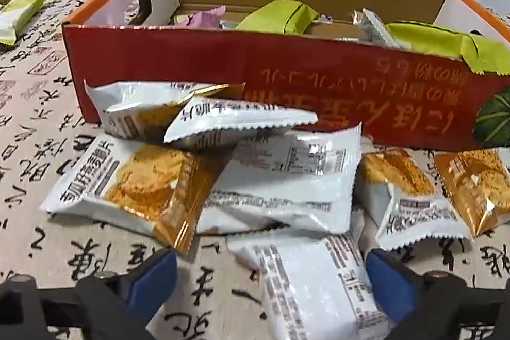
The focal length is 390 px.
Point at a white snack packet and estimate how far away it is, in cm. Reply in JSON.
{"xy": [296, 178], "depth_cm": 17.8}
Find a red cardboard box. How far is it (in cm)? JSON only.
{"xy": [410, 99], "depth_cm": 21.9}
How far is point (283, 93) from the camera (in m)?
0.219
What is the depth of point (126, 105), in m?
0.181
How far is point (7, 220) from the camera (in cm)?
16.9
